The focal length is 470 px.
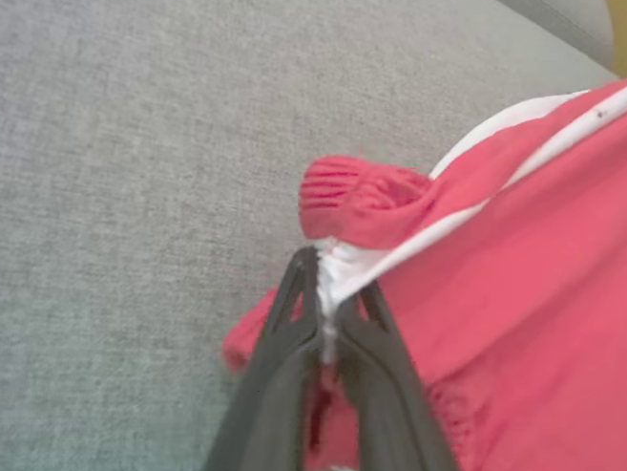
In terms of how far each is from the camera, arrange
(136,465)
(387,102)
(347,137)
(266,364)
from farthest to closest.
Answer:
(387,102)
(347,137)
(136,465)
(266,364)

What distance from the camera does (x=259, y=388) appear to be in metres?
0.069

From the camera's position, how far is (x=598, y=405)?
15.1 cm

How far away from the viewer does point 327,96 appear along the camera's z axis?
17.6 cm

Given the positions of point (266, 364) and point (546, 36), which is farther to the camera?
point (546, 36)

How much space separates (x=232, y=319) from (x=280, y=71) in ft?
0.309

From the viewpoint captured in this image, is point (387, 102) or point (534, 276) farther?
point (387, 102)

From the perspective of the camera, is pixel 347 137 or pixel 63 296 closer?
pixel 63 296

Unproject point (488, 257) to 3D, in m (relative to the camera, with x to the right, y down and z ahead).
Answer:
(0.055, 0.007, 0.145)

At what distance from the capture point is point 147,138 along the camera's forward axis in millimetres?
133

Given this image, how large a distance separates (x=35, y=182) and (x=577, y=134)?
0.622ft

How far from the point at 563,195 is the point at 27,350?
174 mm

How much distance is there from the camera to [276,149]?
0.153 metres

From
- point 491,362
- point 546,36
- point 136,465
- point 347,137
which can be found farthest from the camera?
point 546,36

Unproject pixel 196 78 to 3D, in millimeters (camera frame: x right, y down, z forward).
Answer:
(-38, -51, 150)

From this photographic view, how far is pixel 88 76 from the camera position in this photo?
0.131 m

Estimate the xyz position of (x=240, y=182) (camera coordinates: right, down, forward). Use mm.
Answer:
(-22, -16, 142)

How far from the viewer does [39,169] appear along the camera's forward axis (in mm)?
115

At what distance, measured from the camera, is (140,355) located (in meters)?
0.111

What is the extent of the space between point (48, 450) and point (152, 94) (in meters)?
0.097

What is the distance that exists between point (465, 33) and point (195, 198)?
209 mm

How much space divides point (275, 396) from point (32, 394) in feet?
0.204

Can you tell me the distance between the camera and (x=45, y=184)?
0.376 ft
